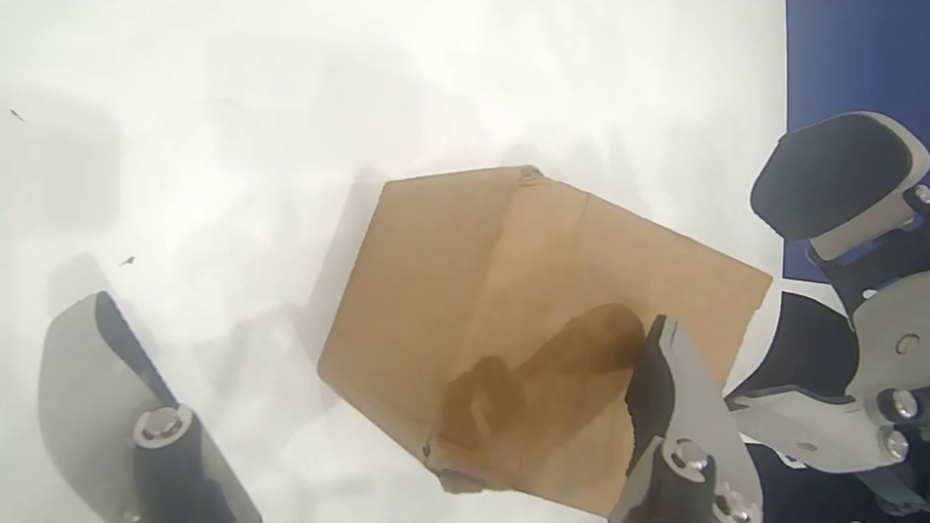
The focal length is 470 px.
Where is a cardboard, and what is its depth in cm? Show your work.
Position in the image: (500, 305)
Endpoints: (462, 489), (594, 197)
Apparent size = sqrt((594 - 462)**2 + (489 - 197)**2) = 320 px
Real size ~ 8.0 cm
Distance = focal length * real size / apparent size = 470 * 8.0 / 320 = 11.8 cm
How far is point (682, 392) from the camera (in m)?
0.097
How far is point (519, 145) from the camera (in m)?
0.214
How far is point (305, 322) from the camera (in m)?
0.174
